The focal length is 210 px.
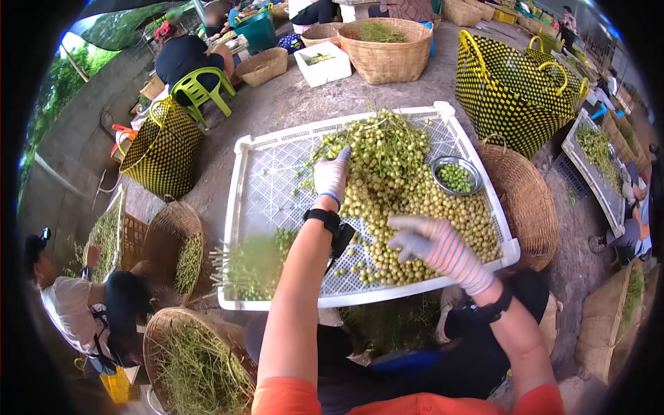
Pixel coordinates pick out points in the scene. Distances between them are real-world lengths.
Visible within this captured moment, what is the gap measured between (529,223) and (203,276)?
1.409m

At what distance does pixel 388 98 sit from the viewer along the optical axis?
1210mm

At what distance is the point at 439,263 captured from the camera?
0.253m

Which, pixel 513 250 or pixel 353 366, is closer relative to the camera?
pixel 513 250

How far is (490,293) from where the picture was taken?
0.230m

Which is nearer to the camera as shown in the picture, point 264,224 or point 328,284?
point 328,284

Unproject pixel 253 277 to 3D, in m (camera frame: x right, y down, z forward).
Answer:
(-0.220, 0.171, 0.479)

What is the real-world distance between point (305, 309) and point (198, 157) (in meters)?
1.420

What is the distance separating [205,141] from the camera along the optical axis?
1.267m

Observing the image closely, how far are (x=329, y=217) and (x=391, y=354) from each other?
0.462 meters

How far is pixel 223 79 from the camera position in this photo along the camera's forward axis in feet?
4.341

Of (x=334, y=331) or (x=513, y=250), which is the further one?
(x=334, y=331)

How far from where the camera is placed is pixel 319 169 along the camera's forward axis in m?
0.454

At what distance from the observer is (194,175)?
1.165m

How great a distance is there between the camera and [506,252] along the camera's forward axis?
1.420ft

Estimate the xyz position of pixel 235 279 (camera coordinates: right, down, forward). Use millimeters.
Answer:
(-280, 186, 488)

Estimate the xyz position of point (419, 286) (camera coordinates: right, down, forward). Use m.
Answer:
(0.181, 0.183, 0.452)

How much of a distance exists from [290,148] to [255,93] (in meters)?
1.349

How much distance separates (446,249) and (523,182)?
89.5cm

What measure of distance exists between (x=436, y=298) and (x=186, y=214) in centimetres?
118.4

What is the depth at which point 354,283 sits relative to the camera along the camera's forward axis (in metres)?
0.499
